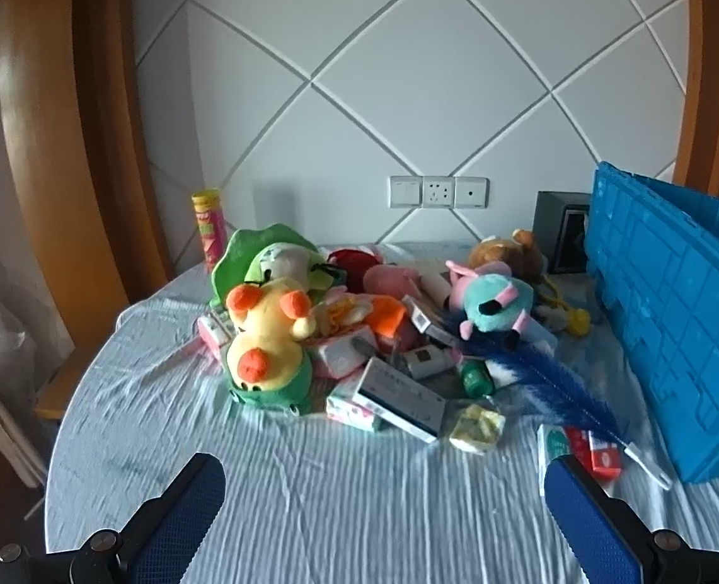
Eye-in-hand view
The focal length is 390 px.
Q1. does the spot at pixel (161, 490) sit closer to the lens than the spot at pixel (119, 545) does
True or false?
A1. false

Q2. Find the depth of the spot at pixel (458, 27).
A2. 75 cm

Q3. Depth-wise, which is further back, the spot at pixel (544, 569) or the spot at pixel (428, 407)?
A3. the spot at pixel (428, 407)

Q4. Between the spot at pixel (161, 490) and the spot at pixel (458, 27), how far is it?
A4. 107 cm

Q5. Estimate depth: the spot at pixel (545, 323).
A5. 65 cm

